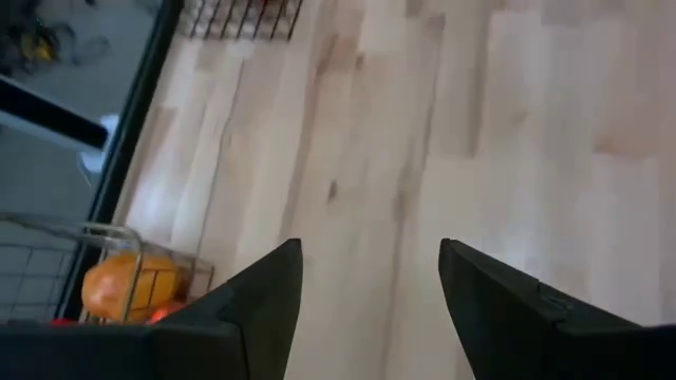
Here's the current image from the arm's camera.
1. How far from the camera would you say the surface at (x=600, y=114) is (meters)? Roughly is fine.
0.28 meters
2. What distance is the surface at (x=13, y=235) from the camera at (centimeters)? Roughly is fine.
166 centimeters
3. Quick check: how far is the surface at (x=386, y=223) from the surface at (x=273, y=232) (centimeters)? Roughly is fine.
11 centimeters
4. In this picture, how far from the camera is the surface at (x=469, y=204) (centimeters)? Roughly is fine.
29 centimeters
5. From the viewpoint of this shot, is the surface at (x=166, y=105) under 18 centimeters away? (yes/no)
no
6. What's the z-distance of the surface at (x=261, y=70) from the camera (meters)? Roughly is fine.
0.41 meters
